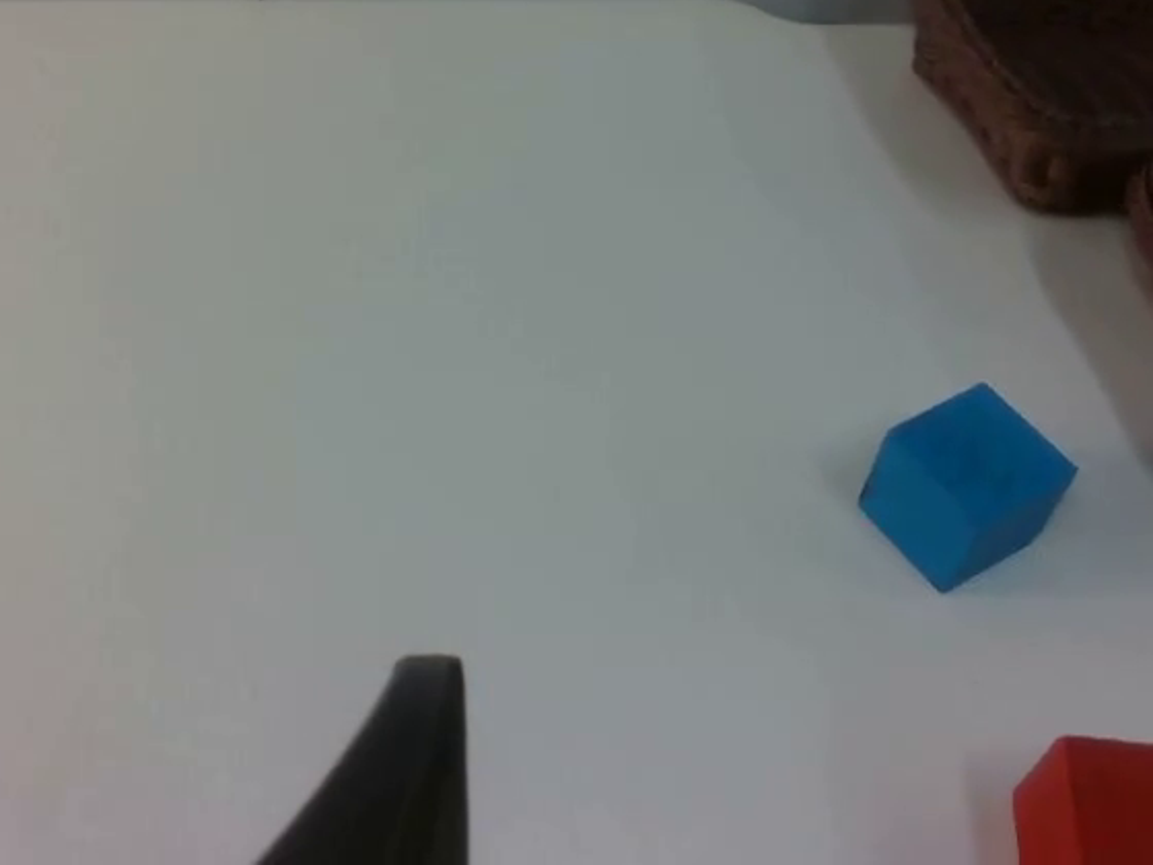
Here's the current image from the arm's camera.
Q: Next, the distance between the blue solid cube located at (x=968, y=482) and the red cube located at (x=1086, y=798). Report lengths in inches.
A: 4.6 in
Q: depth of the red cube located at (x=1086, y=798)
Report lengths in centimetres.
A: 38.7 cm
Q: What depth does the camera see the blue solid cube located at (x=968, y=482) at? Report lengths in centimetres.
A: 46.2 cm
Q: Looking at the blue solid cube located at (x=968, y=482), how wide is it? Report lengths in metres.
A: 0.069 m
